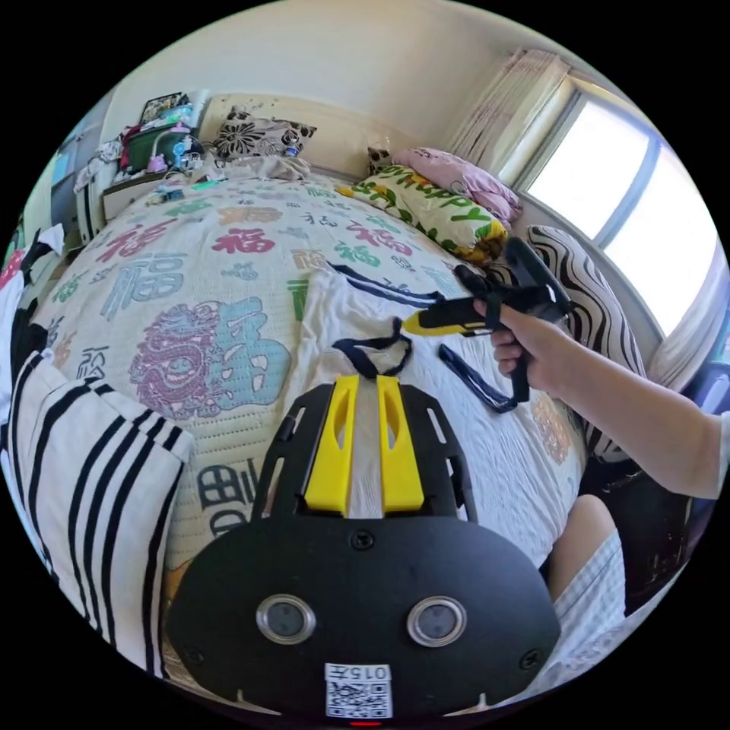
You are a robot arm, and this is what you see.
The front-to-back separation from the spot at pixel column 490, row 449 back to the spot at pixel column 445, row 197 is 53.0 centimetres.
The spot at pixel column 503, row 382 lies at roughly 38.6 centimetres from the camera.
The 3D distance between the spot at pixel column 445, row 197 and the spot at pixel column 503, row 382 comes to 98.1 centimetres.
